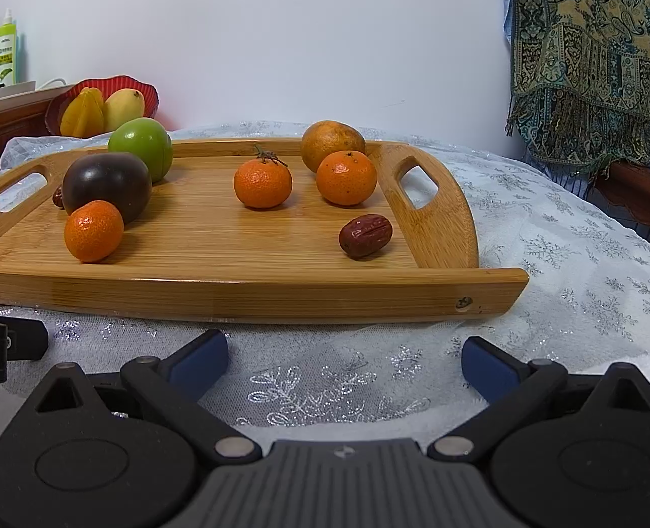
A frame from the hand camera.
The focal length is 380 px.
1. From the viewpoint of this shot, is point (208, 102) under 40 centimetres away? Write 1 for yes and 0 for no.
0
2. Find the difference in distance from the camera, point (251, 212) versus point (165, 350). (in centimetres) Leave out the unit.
9.9
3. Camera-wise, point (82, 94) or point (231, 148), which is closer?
point (231, 148)
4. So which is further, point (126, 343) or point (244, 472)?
point (126, 343)
